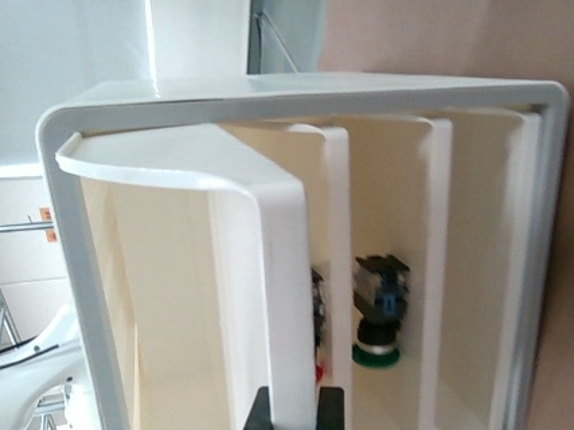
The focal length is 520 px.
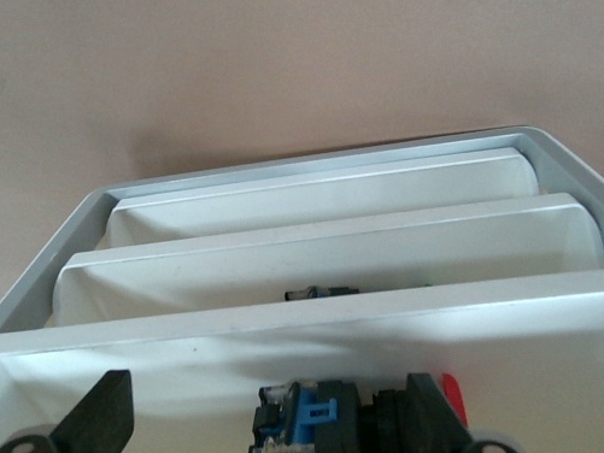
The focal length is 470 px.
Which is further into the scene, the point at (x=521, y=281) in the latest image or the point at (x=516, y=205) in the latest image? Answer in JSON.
{"estimate": "point at (x=516, y=205) in the latest image"}

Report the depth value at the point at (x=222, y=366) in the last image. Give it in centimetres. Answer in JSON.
{"estimate_cm": 17.7}

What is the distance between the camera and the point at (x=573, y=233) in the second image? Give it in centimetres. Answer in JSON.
{"estimate_cm": 20.8}

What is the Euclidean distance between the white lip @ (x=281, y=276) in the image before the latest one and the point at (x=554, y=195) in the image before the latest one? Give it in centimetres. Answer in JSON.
{"estimate_cm": 26.3}

